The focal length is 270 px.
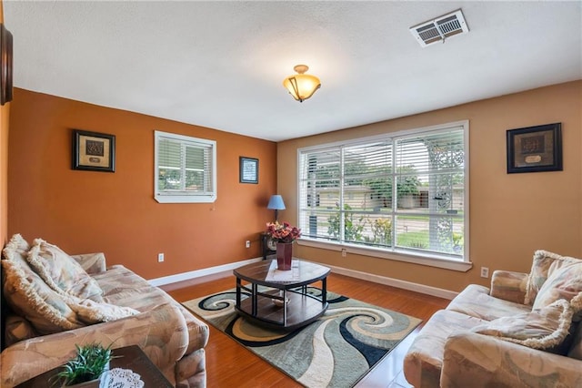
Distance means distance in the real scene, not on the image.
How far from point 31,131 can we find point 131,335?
2.87m

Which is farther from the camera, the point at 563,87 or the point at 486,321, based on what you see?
the point at 563,87

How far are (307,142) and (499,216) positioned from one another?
3.09 meters

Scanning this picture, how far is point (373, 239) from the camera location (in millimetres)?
4172

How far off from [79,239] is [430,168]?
4436mm

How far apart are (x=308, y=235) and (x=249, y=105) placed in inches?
106

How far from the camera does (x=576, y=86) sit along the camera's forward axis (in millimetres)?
2615

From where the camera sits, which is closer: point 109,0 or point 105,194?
point 109,0

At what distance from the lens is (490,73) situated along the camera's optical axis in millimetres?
2479

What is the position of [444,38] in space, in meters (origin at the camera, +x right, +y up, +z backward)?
(1.09, 1.11, -1.93)

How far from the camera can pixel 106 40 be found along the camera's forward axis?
1.96 metres

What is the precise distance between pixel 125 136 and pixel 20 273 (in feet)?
8.62

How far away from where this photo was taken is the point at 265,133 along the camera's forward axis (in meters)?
4.81

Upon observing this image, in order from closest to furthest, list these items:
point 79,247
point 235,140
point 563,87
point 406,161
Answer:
point 563,87, point 79,247, point 406,161, point 235,140

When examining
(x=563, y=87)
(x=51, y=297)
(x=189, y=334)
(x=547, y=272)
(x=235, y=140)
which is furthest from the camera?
(x=235, y=140)

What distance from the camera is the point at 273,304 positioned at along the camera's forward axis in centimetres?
289

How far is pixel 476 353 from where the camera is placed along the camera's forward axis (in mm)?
1167

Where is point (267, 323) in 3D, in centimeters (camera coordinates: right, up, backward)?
(-21, -120, -249)

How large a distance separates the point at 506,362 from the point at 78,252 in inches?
155

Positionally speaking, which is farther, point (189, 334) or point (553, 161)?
point (553, 161)

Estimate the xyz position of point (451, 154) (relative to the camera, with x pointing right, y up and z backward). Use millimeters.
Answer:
(2045, 504, -3438)

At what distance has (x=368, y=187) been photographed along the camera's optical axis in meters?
4.23

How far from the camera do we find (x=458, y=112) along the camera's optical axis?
10.9 feet
